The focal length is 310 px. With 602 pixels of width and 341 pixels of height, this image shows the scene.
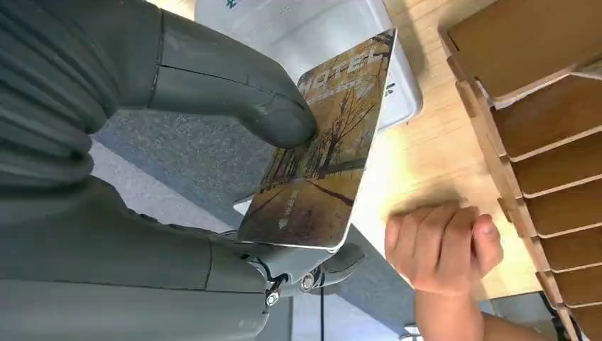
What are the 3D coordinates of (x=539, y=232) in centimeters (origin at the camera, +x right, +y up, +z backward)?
(12.3, -3.1, -15.7)

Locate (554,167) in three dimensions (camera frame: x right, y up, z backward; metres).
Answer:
(0.123, 0.003, -0.147)

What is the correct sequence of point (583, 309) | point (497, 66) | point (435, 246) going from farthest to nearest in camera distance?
point (435, 246)
point (583, 309)
point (497, 66)

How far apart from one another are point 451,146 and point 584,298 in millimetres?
128

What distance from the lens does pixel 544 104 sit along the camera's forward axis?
0.15 m

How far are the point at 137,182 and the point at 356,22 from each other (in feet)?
5.17

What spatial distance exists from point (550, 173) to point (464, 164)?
0.405 ft

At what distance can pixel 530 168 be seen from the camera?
0.15m

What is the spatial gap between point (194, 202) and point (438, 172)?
1.52 meters

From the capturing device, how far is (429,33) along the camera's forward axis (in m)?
0.18

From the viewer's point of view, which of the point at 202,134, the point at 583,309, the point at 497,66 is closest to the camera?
the point at 497,66

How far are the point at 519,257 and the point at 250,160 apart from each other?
112.1 centimetres

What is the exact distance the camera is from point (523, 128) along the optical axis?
5.85 inches

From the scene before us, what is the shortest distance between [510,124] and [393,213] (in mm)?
183

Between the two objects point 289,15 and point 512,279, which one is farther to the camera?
point 512,279

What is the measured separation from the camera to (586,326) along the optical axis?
181mm

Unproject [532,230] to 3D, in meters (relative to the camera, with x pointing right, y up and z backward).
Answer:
(0.120, -0.030, -0.158)

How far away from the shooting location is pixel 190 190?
1.55 metres

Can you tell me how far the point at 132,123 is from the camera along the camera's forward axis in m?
1.21

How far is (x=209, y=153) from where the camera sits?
4.417 feet

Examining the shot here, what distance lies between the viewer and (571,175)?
0.464 ft

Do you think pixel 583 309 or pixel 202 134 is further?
pixel 202 134

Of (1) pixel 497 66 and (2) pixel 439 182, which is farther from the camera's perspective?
(2) pixel 439 182
